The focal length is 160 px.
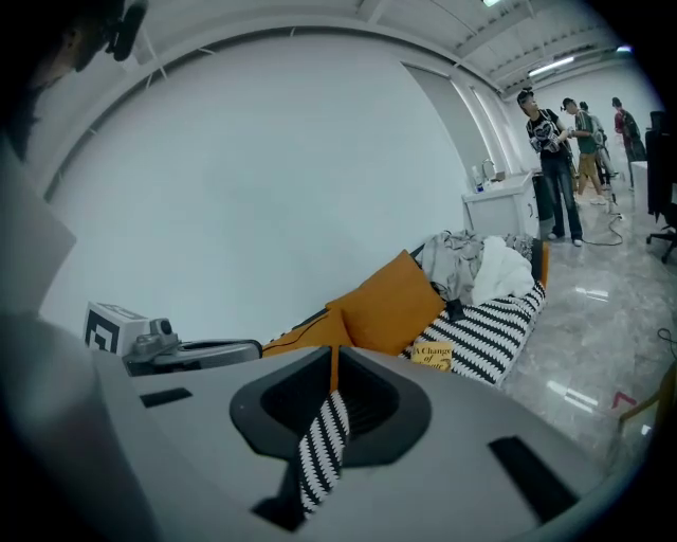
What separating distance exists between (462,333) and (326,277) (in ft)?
2.271

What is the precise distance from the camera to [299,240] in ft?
2.438

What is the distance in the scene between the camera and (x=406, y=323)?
69.1 centimetres

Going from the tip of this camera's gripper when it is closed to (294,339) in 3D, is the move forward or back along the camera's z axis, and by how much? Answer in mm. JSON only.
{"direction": "forward", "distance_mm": 540}

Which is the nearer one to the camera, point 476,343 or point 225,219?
point 476,343

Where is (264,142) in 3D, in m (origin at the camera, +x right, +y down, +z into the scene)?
(-0.369, -0.635, 0.633)

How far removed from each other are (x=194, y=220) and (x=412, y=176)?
1.265 metres

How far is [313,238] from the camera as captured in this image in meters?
0.762

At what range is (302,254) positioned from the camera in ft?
2.467

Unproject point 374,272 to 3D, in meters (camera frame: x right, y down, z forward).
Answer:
(0.203, 0.020, 0.878)

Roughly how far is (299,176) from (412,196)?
2.279 feet

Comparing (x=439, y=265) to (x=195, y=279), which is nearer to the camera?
(x=195, y=279)

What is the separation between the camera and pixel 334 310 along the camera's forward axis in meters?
0.663

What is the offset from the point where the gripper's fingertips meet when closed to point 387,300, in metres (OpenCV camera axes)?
(0.233, 0.091, 0.607)

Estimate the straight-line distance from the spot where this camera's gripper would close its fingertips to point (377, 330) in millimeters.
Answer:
621

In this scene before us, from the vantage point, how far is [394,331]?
0.670 metres

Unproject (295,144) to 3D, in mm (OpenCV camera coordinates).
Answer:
(-221, -638, 681)

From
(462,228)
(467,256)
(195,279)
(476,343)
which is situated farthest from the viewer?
(462,228)

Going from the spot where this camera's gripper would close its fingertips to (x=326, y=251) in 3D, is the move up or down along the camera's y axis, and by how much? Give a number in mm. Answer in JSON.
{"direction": "up", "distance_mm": 141}

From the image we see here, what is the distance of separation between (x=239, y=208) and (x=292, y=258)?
1.137ft

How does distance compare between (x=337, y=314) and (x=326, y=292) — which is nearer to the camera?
(x=337, y=314)

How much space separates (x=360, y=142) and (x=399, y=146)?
0.969 feet

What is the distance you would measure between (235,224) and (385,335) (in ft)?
2.760

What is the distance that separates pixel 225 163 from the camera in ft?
1.934

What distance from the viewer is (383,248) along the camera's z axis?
88.4cm

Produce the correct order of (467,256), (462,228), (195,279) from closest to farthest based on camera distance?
1. (195,279)
2. (467,256)
3. (462,228)

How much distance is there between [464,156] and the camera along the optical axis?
1.072 meters
